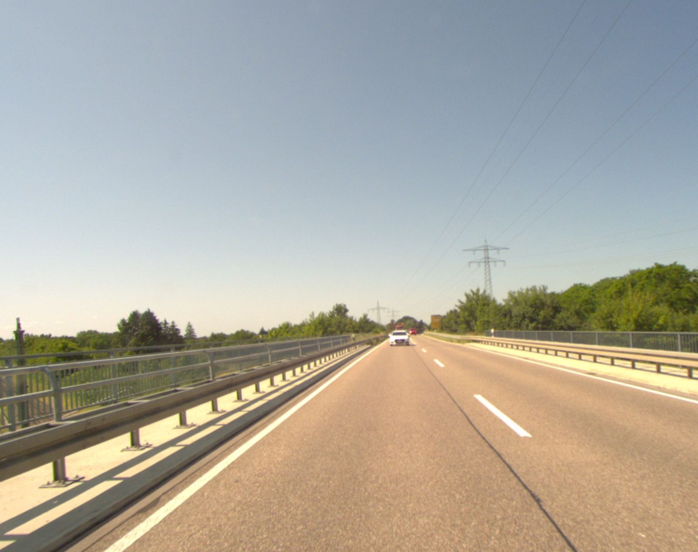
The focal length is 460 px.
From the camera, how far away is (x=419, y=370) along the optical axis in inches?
649

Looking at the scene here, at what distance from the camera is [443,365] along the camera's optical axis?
59.1 ft

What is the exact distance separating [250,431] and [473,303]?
68273 mm

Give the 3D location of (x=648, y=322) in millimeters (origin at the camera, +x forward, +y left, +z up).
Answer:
(25484, -17793, -2697)

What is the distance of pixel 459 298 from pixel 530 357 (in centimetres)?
5450

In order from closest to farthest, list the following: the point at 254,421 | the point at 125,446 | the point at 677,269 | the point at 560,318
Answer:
1. the point at 125,446
2. the point at 254,421
3. the point at 560,318
4. the point at 677,269

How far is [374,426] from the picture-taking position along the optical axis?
7.65 metres

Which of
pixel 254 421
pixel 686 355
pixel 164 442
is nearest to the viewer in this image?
pixel 164 442

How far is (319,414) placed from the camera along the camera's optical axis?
356 inches

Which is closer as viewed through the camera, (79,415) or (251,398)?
(79,415)

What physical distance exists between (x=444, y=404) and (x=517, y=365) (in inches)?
339

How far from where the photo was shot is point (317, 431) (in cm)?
753

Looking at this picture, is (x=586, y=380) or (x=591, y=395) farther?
(x=586, y=380)

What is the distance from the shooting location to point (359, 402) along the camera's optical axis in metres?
10.4

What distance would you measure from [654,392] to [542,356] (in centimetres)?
1018

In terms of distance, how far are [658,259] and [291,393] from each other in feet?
241

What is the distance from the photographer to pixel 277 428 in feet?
25.9

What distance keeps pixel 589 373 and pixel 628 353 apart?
1428 millimetres

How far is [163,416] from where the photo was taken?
623cm

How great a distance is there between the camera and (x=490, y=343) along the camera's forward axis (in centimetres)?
3202

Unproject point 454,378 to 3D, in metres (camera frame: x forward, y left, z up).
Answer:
(13.31, -3.20, -3.09)

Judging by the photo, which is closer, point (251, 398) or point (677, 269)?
point (251, 398)

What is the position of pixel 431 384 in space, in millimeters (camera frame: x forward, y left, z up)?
(12220, -2284, -2994)
